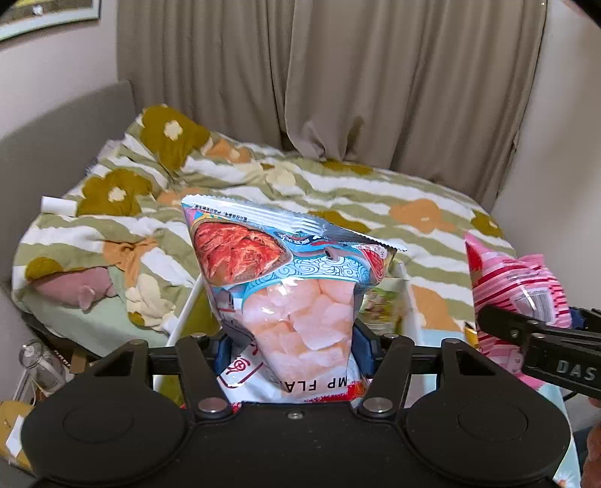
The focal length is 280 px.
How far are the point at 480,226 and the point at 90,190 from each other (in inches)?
61.52

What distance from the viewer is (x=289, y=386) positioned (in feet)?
0.33

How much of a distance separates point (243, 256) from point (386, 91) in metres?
1.32

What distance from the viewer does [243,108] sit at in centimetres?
125.6

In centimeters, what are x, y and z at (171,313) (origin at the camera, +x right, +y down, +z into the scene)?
(-28.9, 12.4, 60.0)

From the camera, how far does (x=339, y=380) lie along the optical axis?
0.10m

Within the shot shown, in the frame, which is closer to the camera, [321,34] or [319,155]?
[321,34]

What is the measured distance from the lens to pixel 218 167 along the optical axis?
1.01 m

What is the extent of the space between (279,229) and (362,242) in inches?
1.51

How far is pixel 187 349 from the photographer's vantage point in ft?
0.29

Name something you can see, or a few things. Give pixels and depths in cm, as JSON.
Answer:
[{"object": "shrimp-chip bag", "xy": [289, 300], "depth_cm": 10.7}, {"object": "white-rimmed green box", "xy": [186, 315], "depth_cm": 26.8}, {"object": "pink bag", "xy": [511, 285], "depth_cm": 13.7}, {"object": "pink plush toy", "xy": [75, 287], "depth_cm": 57.9}]

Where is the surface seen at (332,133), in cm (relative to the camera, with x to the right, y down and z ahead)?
(17.7, -61.0, 124.4)

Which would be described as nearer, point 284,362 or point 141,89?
point 284,362

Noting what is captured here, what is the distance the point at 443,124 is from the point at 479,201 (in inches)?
20.06

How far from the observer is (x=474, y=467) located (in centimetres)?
3.4

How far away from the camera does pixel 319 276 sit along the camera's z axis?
11.1cm

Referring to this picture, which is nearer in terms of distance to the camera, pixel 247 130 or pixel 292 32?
pixel 292 32

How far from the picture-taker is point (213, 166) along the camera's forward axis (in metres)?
1.01
